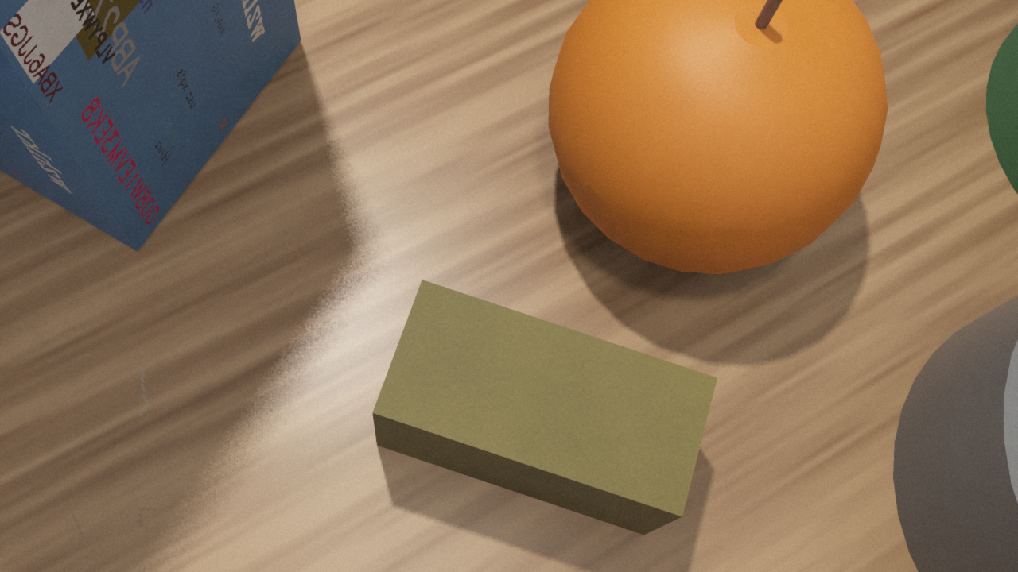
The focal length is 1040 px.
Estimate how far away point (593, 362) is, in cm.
21.0
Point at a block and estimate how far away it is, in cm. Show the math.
Location: (543, 410)
Edges: (392, 360), (695, 461)
Size in pixels = sqrt((695 - 392)^2 + (461 - 360)^2) = 319 px
Actual size: about 6.3 cm
Depth = focal length * actual size / size in pixels = 1040 * 6.3 / 319 = 20.5 cm
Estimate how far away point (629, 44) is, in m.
0.205
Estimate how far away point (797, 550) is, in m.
0.236
